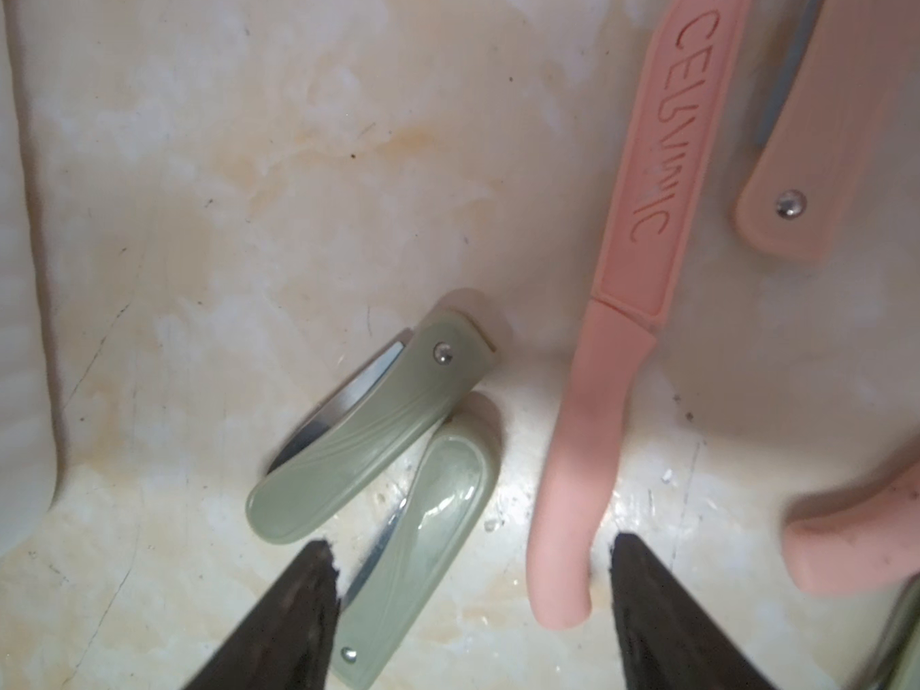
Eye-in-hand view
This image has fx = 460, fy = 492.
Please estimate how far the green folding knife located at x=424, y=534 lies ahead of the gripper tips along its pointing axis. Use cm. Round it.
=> 4
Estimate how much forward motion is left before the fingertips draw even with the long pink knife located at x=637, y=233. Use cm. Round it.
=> 5
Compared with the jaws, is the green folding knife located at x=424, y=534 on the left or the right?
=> left
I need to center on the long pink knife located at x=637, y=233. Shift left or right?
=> right
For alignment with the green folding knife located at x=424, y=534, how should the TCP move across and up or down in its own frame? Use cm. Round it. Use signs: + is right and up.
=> (-1, -3)
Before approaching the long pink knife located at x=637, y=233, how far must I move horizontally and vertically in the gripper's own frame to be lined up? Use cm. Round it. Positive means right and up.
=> (4, 5)
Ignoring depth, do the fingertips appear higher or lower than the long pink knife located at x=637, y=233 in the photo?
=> lower
